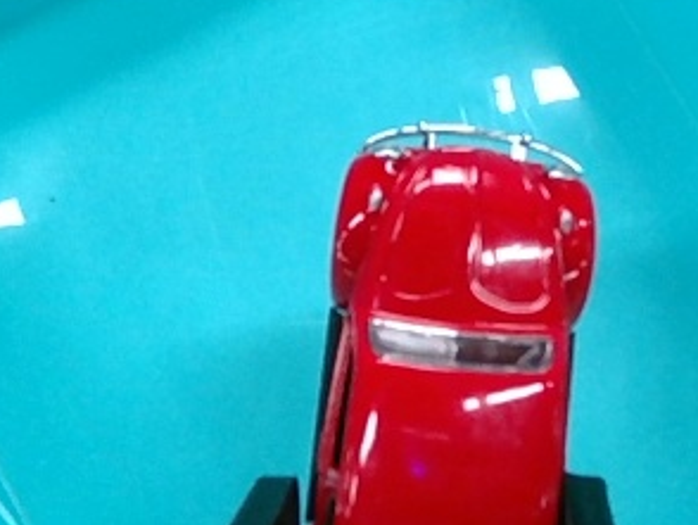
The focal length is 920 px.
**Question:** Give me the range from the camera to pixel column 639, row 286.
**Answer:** Looks like 261 mm.

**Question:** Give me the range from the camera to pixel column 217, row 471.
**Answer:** Looks like 261 mm.

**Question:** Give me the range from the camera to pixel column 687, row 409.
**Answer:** Looks like 258 mm.

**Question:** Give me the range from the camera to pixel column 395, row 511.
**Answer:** Looks like 135 mm.

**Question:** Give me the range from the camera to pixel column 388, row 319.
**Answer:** Looks like 140 mm.

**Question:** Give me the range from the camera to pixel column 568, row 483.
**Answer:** Looks like 154 mm.

